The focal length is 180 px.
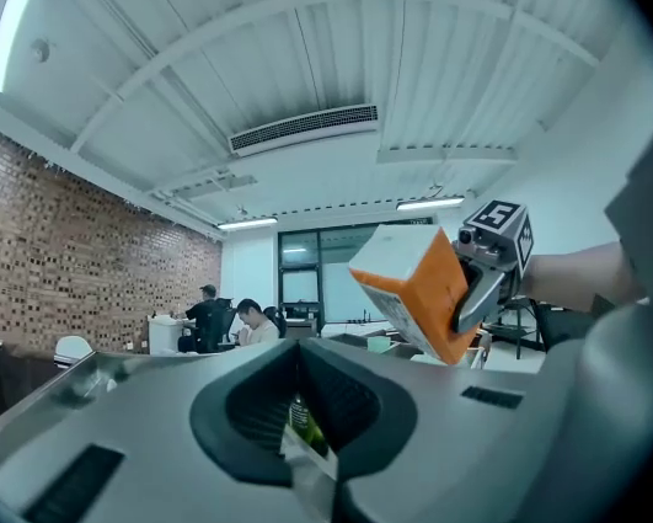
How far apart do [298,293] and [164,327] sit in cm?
346.3

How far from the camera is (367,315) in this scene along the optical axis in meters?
5.06

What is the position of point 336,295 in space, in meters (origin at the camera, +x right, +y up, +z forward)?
(0.283, -0.971, 5.202)

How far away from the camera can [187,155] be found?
224.8 centimetres

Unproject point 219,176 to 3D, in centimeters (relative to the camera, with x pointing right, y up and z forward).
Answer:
(-188.9, 150.3, 273.6)

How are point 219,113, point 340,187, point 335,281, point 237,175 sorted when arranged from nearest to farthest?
1. point 219,113
2. point 237,175
3. point 340,187
4. point 335,281

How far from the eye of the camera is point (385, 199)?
4.57 metres

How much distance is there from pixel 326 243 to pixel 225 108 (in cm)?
414.3

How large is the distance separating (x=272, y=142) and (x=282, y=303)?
4322 mm

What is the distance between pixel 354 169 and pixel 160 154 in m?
3.28

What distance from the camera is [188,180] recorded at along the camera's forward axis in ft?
8.37

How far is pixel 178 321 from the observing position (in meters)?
2.94

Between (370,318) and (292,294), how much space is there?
7.568 feet

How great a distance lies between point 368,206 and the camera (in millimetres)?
4806

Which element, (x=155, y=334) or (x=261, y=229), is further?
(x=261, y=229)

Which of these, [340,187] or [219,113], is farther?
[340,187]

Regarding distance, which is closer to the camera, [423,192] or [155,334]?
[155,334]

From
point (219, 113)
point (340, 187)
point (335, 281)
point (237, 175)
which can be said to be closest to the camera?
point (219, 113)

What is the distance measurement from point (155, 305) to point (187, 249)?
172.8 centimetres

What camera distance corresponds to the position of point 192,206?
3581 millimetres

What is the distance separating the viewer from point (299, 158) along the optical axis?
231.8 centimetres

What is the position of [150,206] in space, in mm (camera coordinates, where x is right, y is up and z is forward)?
(-3739, 1121, 2801)

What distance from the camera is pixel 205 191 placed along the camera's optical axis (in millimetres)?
3210
